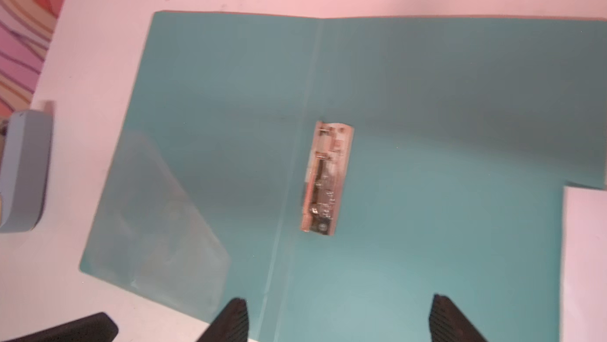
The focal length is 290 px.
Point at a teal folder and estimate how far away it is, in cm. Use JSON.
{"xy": [471, 101], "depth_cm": 25.7}
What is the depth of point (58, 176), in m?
0.395
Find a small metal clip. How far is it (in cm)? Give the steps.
Pixel: (332, 134)
Opposite edges: (306, 174), (343, 181)
Apparent size = sqrt((343 - 306)^2 + (181 - 174)^2) = 38 px
Physical size ≈ 3.7 cm
Distance from the camera = focal length * physical size / apparent size = 290 * 3.7 / 38 = 28.2 cm
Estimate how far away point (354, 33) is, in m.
0.301
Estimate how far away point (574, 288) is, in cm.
21.4
